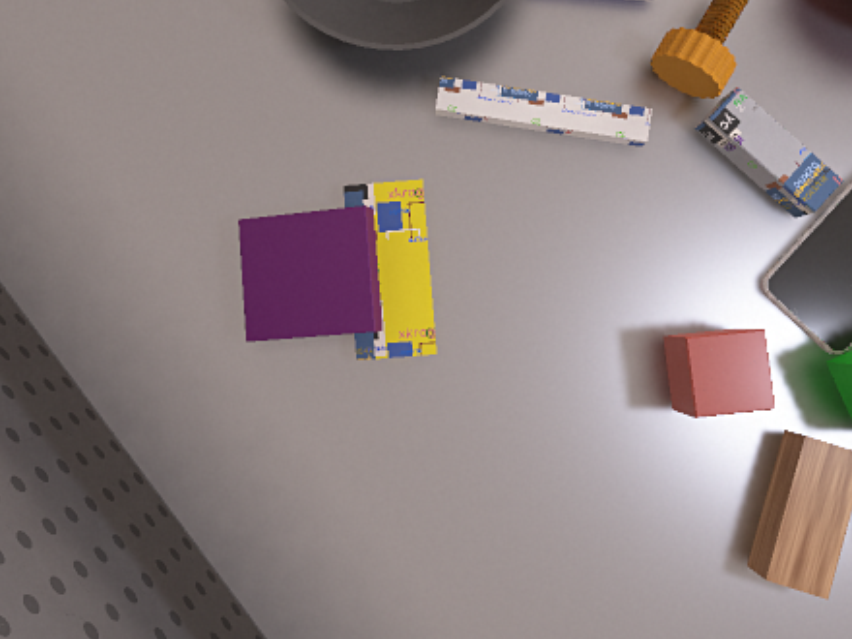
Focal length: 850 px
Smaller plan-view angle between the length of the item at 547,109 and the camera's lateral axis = 9 degrees
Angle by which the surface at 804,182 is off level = 1 degree
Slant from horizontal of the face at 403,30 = 47 degrees
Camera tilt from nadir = 0 degrees
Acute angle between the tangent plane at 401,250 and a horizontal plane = 0 degrees
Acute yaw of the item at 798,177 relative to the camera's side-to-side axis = 43 degrees
